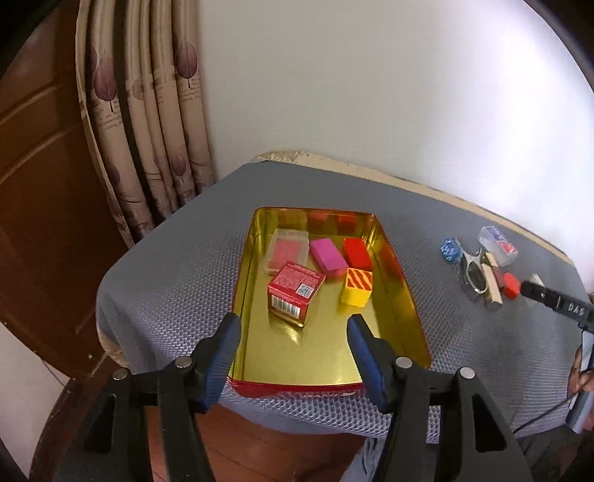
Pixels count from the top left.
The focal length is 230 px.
Could you estimate how far the barcode seen at (285, 306) is from the camera (m)?

~0.226 metres.

Taking the gold tin tray seen at (405, 297) as the reference, how far behind it is point (142, 169) in depth (m)?

~0.335 metres.

does point (446, 233) sit closer to the lens than point (486, 277) does

No.

Measure how much further back point (242, 131) is relative to the red block seen at (357, 253). (Unit: m)

~0.366 metres.

Please report the distance between the lens and the pink block seen at (329, 257). (Unit: m)

~0.299 metres.

Is point (172, 257) nearer to the point the photo was taken from than point (445, 363)?

No.

